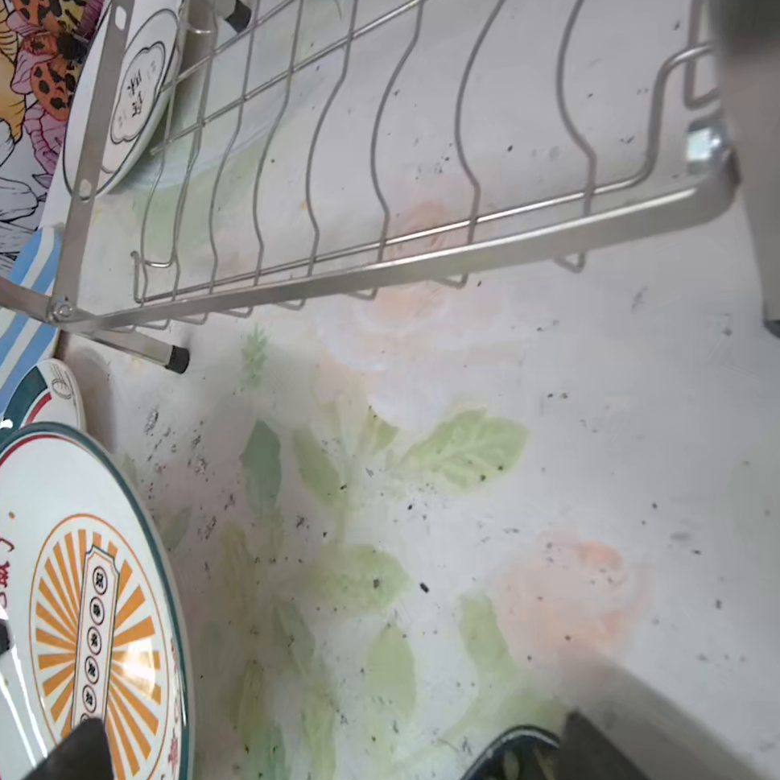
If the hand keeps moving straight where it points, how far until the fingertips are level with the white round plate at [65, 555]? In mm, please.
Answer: about 154 millimeters
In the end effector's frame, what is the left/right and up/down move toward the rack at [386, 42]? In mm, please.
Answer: right 31 millimeters, then up 131 millimeters
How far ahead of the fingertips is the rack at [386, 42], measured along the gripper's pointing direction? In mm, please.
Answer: about 260 millimeters
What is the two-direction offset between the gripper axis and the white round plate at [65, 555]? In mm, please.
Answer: left 129 millimeters, then down 81 millimeters
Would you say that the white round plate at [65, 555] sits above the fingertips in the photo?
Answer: yes
